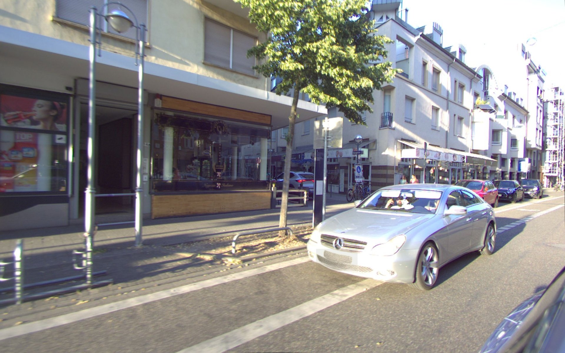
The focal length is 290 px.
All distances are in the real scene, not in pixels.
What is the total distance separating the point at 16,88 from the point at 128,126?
13.1 feet

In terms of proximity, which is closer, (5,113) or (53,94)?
(5,113)

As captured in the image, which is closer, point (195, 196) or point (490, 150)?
point (195, 196)

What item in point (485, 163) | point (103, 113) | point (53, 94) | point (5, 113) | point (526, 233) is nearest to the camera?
point (5, 113)

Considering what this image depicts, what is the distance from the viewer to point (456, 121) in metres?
24.2

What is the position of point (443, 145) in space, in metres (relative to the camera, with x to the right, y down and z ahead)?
(12.45, -2.00, 22.11)

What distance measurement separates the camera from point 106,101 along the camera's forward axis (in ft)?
26.1

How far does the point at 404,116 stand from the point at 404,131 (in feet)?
3.08

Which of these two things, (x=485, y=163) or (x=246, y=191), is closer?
(x=246, y=191)

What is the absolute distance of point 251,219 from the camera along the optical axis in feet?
30.1

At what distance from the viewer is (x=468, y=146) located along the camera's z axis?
25.8 meters

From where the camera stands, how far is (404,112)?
60.9 feet

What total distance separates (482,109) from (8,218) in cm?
3256

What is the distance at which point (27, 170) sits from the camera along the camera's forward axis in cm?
703

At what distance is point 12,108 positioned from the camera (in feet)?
22.2

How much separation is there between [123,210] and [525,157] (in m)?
46.4

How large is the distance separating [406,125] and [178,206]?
50.1 ft

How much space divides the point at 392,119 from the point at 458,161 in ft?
37.6

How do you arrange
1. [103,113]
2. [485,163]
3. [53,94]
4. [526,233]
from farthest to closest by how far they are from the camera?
1. [485,163]
2. [103,113]
3. [526,233]
4. [53,94]

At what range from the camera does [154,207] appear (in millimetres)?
8775

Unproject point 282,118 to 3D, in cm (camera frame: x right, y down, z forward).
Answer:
(14, -227, 1262)

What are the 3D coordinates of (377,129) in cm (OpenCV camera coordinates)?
(617, -263, 1826)

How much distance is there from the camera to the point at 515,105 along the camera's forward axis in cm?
3610
